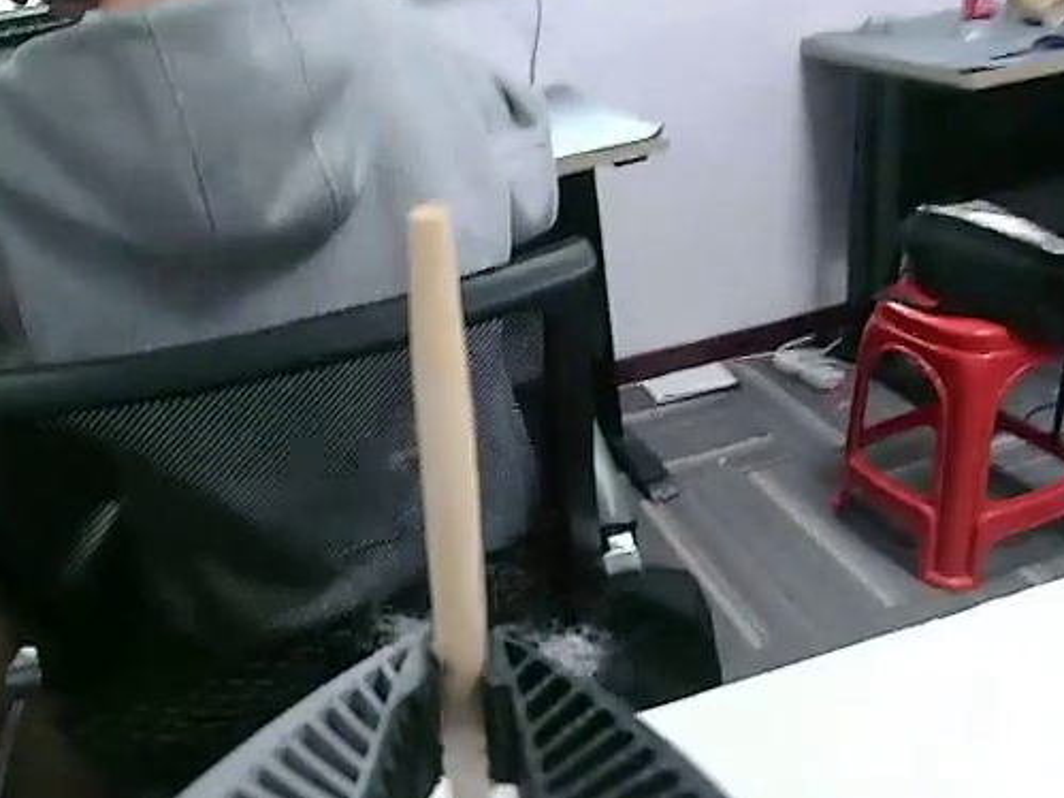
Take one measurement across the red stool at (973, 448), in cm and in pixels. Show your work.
Actual size ≈ 41.9 cm
Opposite edges: (955, 587), (991, 323)
Apparent size = √((991 − 955)² + (587 − 323)²) = 266 px
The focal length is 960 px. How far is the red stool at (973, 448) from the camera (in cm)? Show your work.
Depth = focal length × actual size / apparent size = 960 × 41.9 / 266 = 151.2 cm
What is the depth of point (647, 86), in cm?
202.0
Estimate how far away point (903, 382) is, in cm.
188.6
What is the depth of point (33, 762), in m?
1.18
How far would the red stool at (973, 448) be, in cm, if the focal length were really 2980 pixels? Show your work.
Depth = focal length × actual size / apparent size = 2980 × 41.9 / 266 = 469.4 cm
